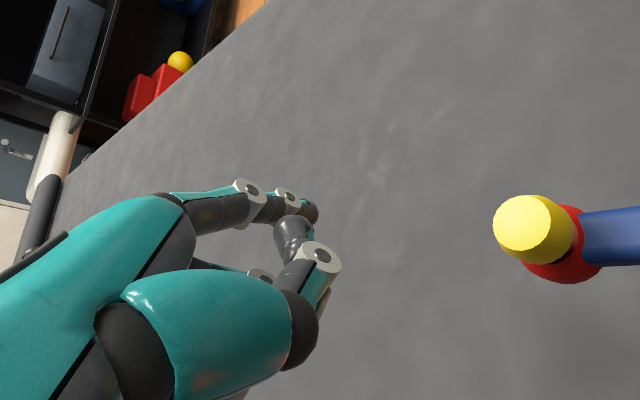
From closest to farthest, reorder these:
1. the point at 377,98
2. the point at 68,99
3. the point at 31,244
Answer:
the point at 377,98
the point at 31,244
the point at 68,99

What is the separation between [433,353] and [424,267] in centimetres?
5.3

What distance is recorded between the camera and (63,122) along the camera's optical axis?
2.31 meters

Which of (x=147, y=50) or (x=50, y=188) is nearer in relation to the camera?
(x=50, y=188)

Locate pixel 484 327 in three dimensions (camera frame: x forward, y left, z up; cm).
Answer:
(23.1, -9.2, -7.1)

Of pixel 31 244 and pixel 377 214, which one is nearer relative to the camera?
pixel 377 214

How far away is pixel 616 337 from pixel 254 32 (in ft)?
1.74

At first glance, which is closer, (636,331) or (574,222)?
(574,222)

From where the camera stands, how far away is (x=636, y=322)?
0.18m

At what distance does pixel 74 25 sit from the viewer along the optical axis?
7.131ft

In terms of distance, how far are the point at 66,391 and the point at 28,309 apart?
11 millimetres

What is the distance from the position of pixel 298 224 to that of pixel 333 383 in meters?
0.23

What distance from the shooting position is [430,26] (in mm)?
325

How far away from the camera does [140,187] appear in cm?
76.0

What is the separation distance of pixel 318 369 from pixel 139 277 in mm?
280

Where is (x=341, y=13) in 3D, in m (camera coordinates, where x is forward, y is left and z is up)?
(0.423, -0.022, 0.190)

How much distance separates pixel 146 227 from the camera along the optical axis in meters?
0.07

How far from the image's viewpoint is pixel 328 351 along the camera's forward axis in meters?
0.31

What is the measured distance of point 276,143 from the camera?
44.9 centimetres

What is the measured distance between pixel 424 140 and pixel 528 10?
10.3cm

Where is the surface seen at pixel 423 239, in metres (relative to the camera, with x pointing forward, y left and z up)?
(0.277, -0.069, -0.026)

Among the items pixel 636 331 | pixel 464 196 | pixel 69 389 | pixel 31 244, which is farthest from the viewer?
pixel 31 244

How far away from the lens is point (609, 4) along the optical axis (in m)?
0.23
